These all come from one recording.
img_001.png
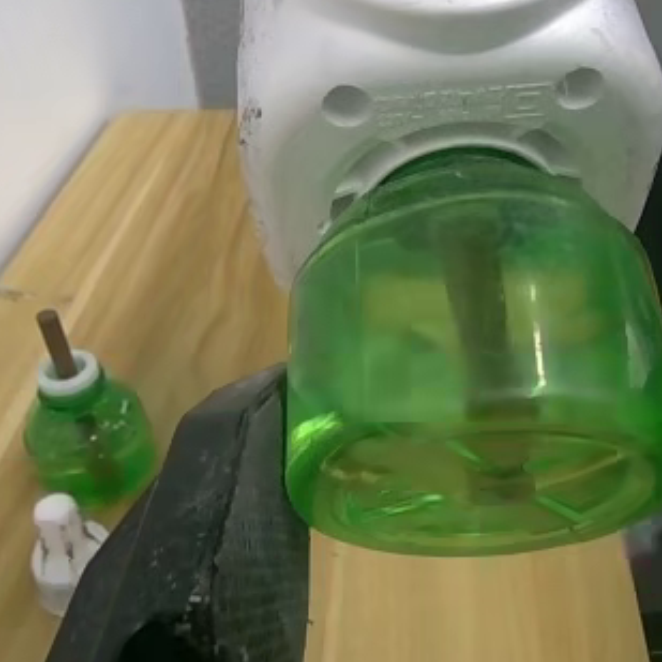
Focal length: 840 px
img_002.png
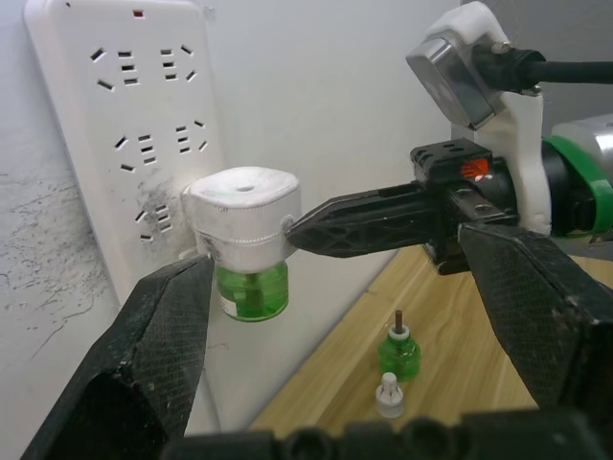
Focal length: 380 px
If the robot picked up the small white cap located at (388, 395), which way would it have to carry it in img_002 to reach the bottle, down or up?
up
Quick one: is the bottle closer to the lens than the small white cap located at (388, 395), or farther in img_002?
closer
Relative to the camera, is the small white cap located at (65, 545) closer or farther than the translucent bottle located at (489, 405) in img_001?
farther
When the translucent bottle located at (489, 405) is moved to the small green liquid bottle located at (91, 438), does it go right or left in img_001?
left
